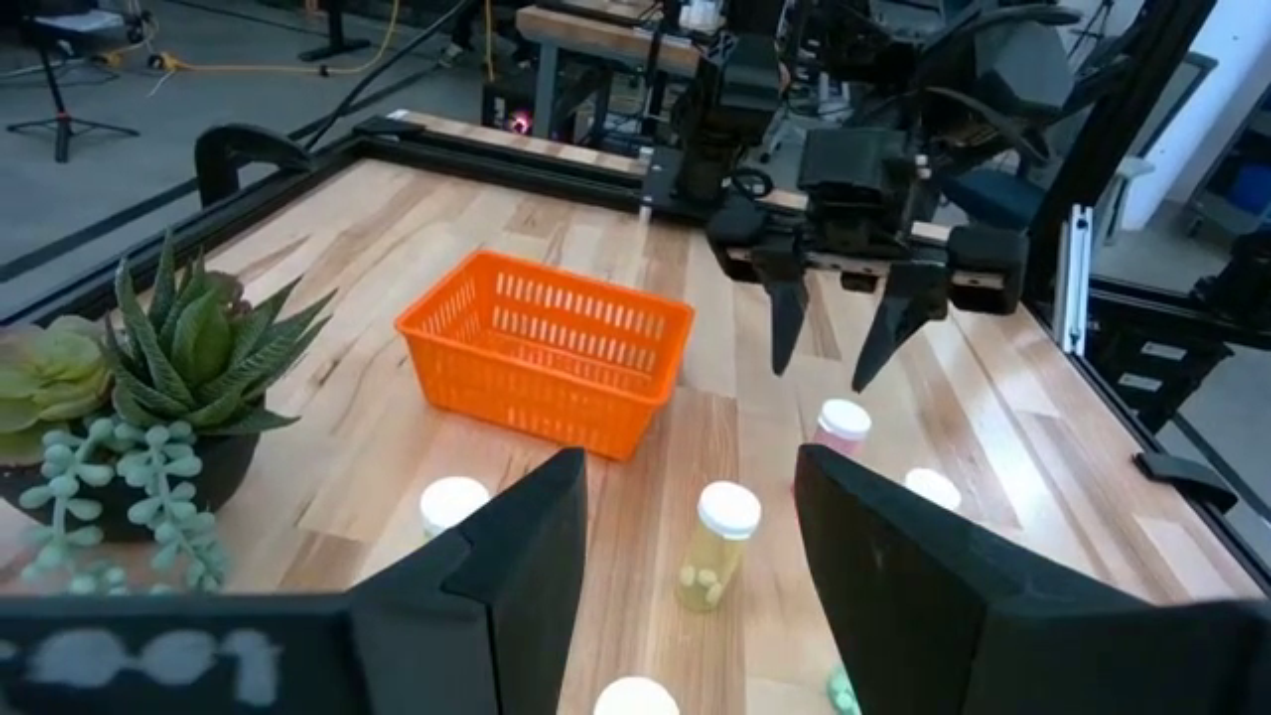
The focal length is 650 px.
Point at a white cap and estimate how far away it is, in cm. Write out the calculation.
Pixel: (729, 509)
Edge pixels: (702, 497), (757, 524)
Span in the image = √((757 − 702)² + (524 − 497)²) = 61 px
Real span ≈ 2.5 cm
Distance from the camera = focal length × real span ÷ span in the image = 650 × 2.5 ÷ 61 = 26.6 cm
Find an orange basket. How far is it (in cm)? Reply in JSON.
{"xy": [545, 346], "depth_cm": 44.5}
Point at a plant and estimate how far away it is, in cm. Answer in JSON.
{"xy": [54, 376], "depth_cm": 23.8}
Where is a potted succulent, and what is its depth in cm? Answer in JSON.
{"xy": [134, 416], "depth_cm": 23.3}
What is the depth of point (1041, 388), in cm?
53.3
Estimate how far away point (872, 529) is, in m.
0.08
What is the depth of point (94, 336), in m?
0.25
